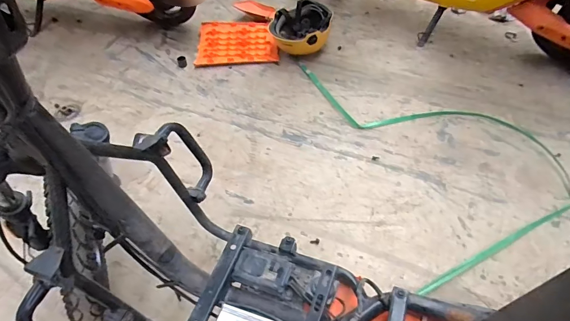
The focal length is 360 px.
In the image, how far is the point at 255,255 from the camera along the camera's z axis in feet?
2.143

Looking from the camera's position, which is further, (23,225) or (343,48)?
(343,48)

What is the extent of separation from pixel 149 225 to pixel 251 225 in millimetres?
486

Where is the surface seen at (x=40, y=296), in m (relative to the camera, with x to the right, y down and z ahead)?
(-0.291, 0.161, 0.429)

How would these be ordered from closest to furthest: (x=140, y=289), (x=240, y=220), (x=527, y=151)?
(x=140, y=289)
(x=240, y=220)
(x=527, y=151)

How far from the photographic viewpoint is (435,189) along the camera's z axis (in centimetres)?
106.3

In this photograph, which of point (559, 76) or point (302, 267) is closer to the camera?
point (302, 267)

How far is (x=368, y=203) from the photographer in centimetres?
103.5

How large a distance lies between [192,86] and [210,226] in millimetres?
801

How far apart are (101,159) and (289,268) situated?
1.195 feet

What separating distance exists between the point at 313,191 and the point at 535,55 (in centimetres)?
112.9

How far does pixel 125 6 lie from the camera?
4.827 feet

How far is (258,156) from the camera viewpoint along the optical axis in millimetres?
1142

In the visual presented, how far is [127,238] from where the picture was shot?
1.718 ft

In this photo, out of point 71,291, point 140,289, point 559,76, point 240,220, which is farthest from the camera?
point 559,76

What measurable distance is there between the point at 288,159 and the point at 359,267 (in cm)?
38.8

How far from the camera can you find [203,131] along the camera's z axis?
1231 mm

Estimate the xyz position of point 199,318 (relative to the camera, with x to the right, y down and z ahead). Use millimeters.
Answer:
(-139, 257, 588)

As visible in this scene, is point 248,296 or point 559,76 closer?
point 248,296

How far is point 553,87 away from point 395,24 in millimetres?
656

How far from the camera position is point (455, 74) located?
4.514ft

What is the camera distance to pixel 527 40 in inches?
57.78

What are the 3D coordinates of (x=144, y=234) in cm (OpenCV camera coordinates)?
(-21.1, 11.2, 54.4)
